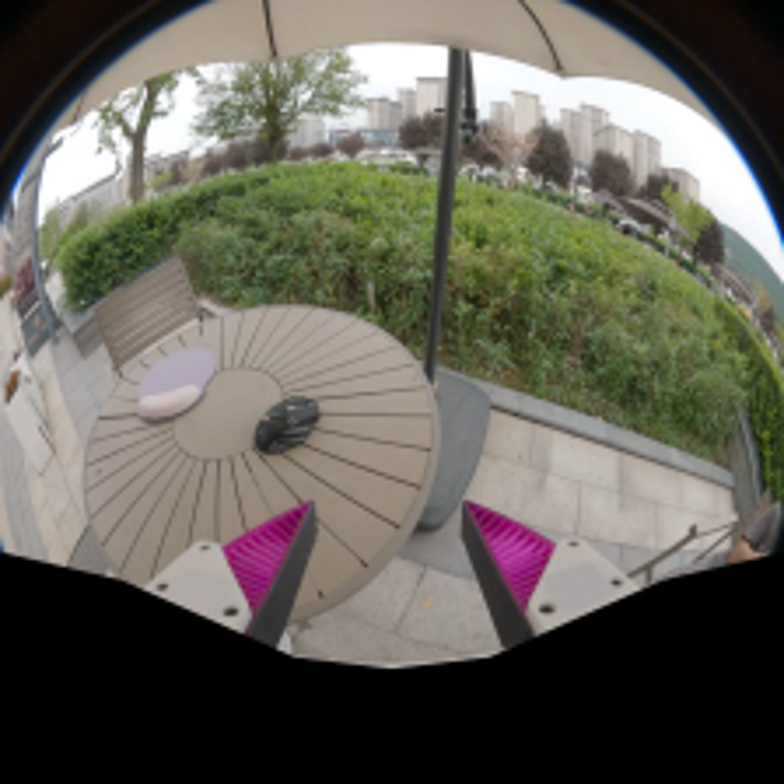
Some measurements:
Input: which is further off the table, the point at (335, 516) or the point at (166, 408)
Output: point at (166, 408)
